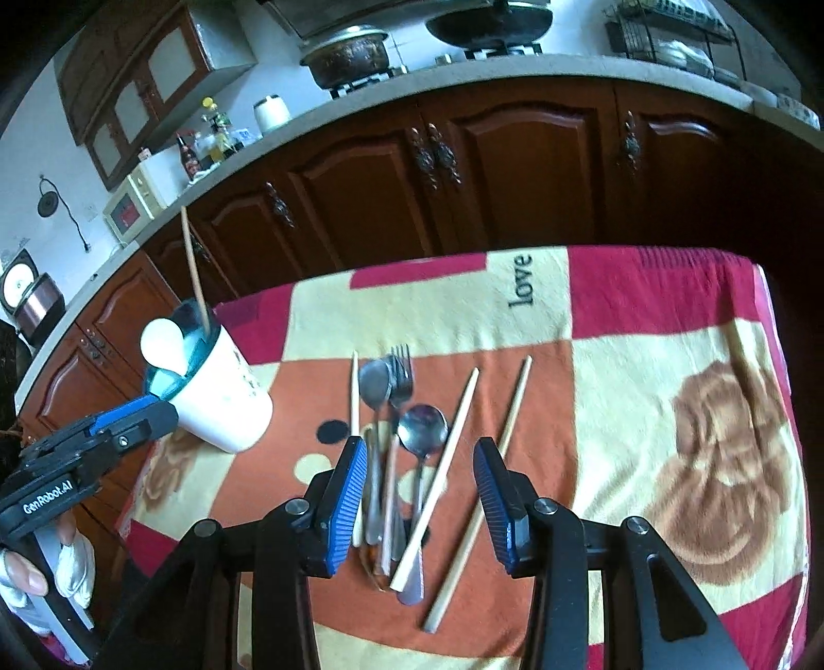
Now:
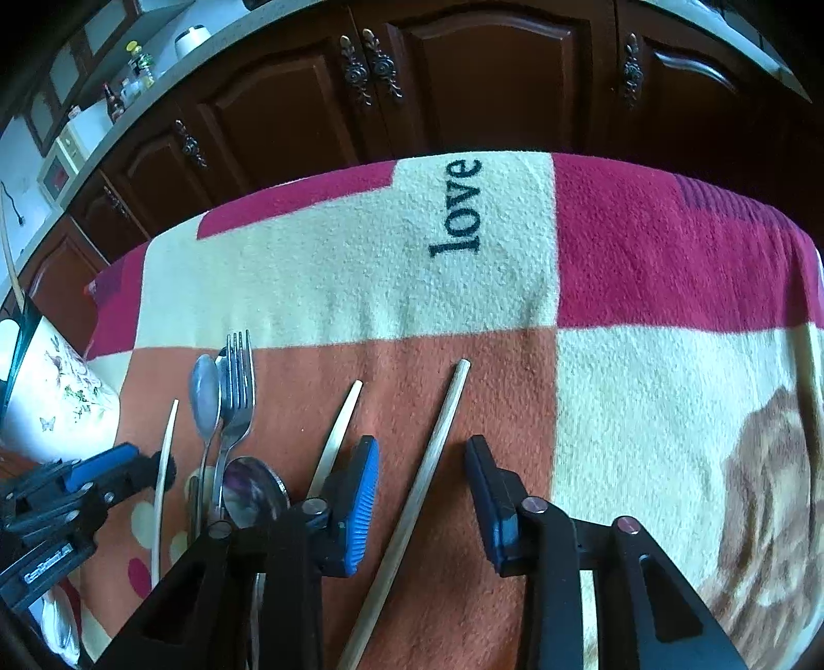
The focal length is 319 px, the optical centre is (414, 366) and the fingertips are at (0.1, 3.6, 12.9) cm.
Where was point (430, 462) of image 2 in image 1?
[517, 403]
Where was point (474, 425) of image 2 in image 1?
[536, 385]
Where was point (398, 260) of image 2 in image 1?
[492, 309]
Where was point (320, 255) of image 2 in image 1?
[446, 305]
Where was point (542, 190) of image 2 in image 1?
[562, 271]
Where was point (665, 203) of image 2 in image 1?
[629, 269]
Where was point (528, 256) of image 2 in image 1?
[556, 306]
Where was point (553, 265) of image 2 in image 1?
[568, 309]
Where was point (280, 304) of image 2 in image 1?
[422, 332]
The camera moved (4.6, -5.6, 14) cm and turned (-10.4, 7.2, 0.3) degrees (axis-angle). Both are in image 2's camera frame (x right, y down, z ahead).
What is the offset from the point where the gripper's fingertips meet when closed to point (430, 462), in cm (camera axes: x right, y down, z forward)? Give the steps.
In image 1: (517, 403)
Lens distortion: small
Without the rotation = (517, 403) rotated by (10.4, -7.2, -0.3) degrees = (474, 344)
Shift in y = 344 - 462 = -118 px
Pixels from centre = 344 - 366 = -22 px
Depth = (focal length × move down - pixels from centre × move ahead) / shift = (319 × (-5.6) - (-22) × 14) / (-118) = (-1786.4 - (-308)) / (-118) = -1478.4 / (-118) = 12.5 cm
Right of the camera ≈ 0.7 cm
Down from the camera ≈ 3.9 cm
Offset = (right, down, depth) - fingertips = (0.7, 3.9, 12.5) - (0.1, 3.6, 12.9) = (0.6, 0.3, -0.4) cm
Between the fingers? yes
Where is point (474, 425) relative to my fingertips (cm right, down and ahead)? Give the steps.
In image 1: (536, 385)
Lens distortion: small
Without the rotation = (536, 385) rotated by (10.4, -7.2, -0.3) degrees = (492, 327)
Shift in y = 327 - 425 = -98 px
Pixels from centre = 327 - 366 = -39 px
Depth = (focal length × move down - pixels from centre × move ahead) / shift = (319 × (-5.6) - (-39) × 14) / (-98) = (-1786.4 - (-546)) / (-98) = -1240.4 / (-98) = 12.7 cm
Right of the camera = (x - centre x) × depth / focal length = (474 - 414) × 12.7 / 319 = 2.4 cm
Down from the camera = (y - centre y) × depth / focal length = (425 - 366) × 12.7 / 319 = 2.3 cm
Offset = (right, down, depth) - fingertips = (2.4, 2.3, 12.7) - (0.1, 3.6, 12.9) = (2.3, -1.3, -0.2) cm
Between the fingers? maybe
